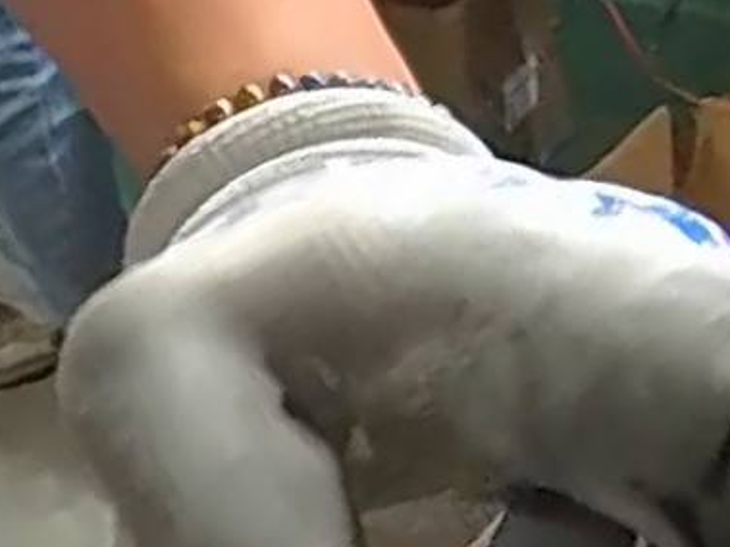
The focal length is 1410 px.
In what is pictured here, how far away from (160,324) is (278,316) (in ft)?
0.05

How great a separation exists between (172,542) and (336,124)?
0.08 metres

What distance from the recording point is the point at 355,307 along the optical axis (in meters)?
0.17

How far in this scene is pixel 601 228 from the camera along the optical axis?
167mm

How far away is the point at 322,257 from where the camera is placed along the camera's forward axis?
0.18 metres

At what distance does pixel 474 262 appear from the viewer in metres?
0.17

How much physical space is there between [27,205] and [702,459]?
3.605 ft

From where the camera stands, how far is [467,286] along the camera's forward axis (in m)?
0.17

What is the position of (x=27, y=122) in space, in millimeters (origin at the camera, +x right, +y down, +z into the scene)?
(-271, -123, 1154)

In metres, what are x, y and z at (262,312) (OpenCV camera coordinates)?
(-0.013, 0.005, 0.178)

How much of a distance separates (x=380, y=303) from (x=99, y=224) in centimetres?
105.4

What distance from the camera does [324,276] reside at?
0.18 metres

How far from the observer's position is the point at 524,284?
163 mm

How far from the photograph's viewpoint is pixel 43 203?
3.904ft

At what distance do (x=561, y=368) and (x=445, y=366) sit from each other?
0.02 m

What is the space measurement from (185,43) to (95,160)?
98.8 centimetres

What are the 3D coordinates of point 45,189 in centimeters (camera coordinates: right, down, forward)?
(-26.3, -7.0, 118.5)

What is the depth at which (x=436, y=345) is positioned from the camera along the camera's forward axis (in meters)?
0.17
